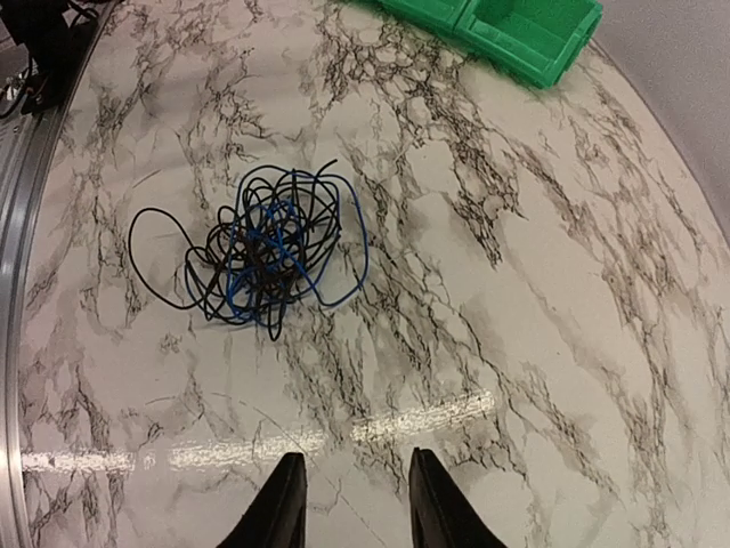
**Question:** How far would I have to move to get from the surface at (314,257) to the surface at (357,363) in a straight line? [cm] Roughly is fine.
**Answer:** Best guess: 8 cm.

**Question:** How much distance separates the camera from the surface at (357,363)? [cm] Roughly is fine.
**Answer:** 25 cm.

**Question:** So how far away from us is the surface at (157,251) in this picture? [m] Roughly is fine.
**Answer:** About 0.27 m.

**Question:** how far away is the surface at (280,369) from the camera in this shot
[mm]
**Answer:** 242 mm.

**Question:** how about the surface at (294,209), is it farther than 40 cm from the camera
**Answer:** Nope.

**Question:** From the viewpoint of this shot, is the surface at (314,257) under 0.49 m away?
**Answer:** Yep.

